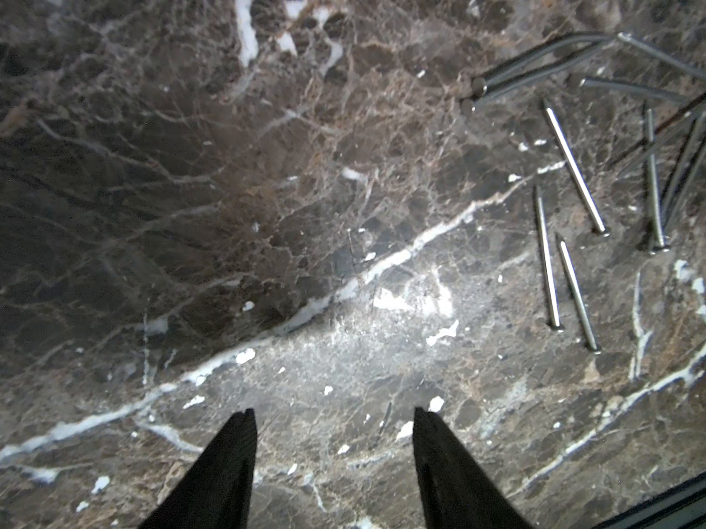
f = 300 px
The range from the camera to point (158, 254) is 11 cm.
Measured in 3D, the distance from point (589, 171) to point (666, 269) is 9 cm.
Measured in 3D, the distance from point (617, 52) to point (312, 450) is 23 cm.
The camera's distance to point (589, 171) comes out to 15 cm.
The photo places point (666, 269) at a depth of 19 cm.
The distance from the camera to point (312, 450) is 15 cm.
